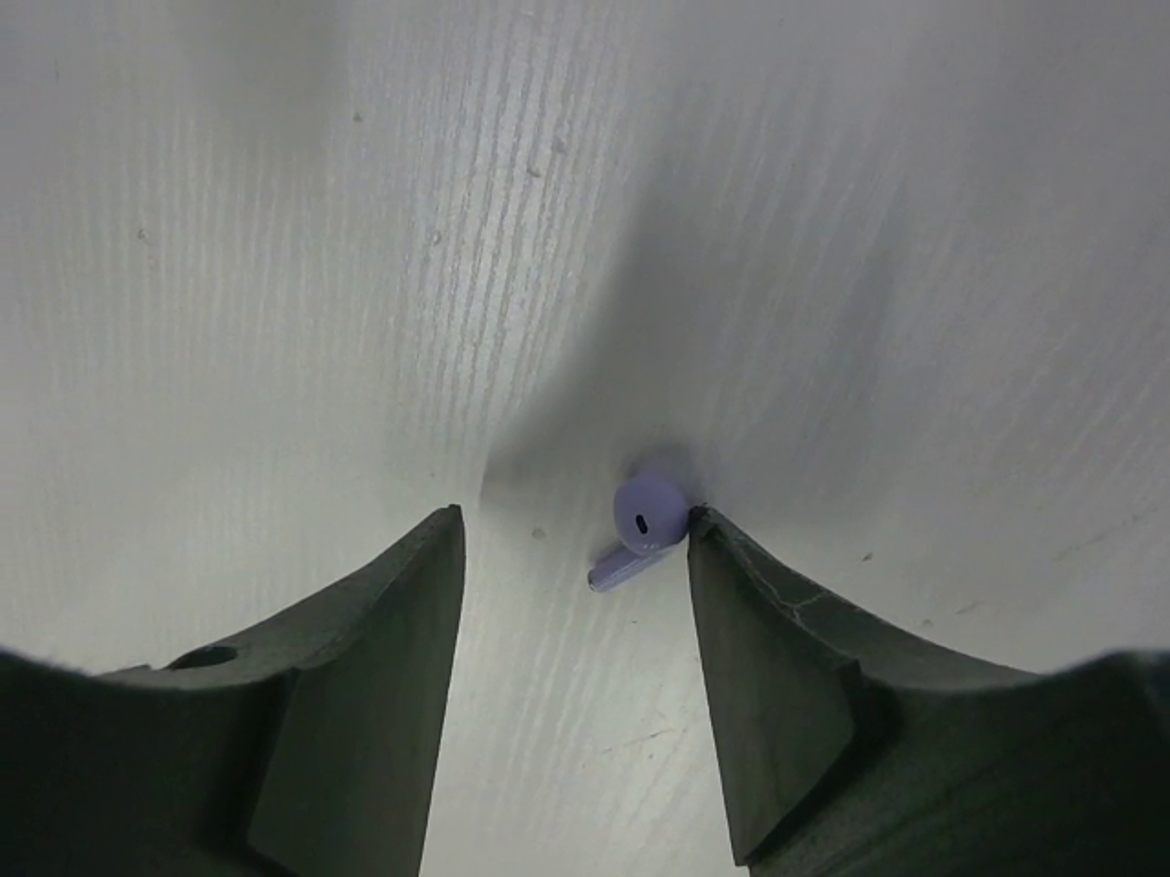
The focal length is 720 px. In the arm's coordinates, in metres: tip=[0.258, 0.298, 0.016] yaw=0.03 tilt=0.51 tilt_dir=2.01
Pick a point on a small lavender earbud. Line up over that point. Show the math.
Small lavender earbud: pixel (651, 510)
Spot straight below the gripper: (582, 506)
Error right in the picture ≈ 0.016 m
Error up in the picture ≈ 0.006 m
Picture right, in the arm's axes = (cos(yaw), sin(yaw)) = (cos(0.03), sin(0.03)) = (1.000, 0.030)
Picture up, in the arm's axes = (-sin(yaw), cos(yaw)) = (-0.030, 1.000)
Move = error right · picture right + error up · picture up = 0.016 · (1.000, 0.030) + 0.006 · (-0.030, 1.000) = (0.016, 0.006) m
New position = tip + move = (0.258, 0.298) + (0.016, 0.006) = (0.274, 0.304) m
Length of the move = √(0.016² + 0.006²) = 0.017 m
Already lined up (within 0.02 m)? 0.017 < 0.02, so yes
